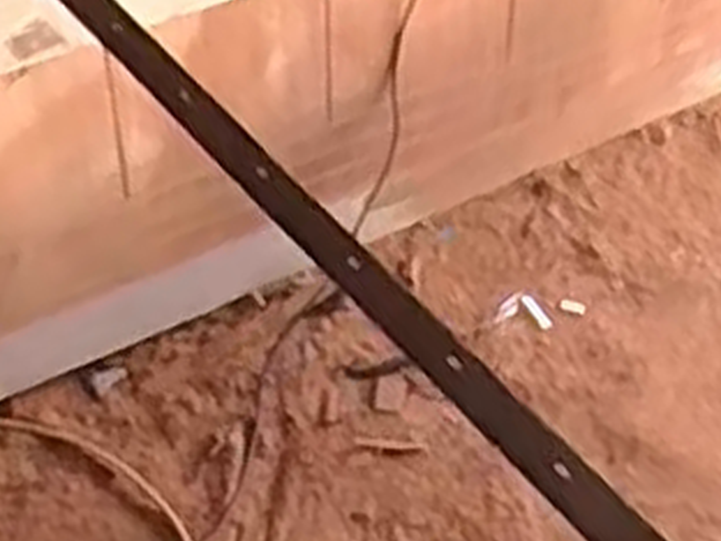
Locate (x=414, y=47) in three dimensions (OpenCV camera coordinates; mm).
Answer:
(72, -294, 1735)

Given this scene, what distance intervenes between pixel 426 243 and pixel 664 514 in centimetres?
50.1

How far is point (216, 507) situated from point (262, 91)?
1.682 feet

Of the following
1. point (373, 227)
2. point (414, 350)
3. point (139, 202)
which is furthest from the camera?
point (373, 227)

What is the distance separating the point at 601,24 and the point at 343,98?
0.432m

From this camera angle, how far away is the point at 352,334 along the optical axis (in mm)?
1774

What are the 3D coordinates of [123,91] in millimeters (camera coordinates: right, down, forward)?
(-271, -205, 1512)

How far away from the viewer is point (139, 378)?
5.709 feet

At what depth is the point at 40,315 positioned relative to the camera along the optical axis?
1.676 metres

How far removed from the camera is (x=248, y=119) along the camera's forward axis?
1.667m

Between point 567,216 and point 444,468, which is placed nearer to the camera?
point 444,468

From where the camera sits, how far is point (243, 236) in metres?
1.749

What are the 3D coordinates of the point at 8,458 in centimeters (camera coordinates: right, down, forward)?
(-43.8, 23.3, 168.1)

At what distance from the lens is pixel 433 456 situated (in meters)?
1.682

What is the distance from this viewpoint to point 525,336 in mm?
1798

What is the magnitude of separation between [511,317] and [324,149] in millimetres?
344

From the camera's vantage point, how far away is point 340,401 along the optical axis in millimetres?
1734

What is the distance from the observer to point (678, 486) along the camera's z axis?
66.83 inches

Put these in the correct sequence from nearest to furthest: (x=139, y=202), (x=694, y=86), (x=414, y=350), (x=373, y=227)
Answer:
(x=414, y=350) < (x=139, y=202) < (x=373, y=227) < (x=694, y=86)

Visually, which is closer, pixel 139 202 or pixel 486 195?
pixel 139 202

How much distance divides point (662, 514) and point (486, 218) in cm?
50.5

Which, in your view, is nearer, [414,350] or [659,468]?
[414,350]

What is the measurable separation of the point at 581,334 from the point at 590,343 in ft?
0.059
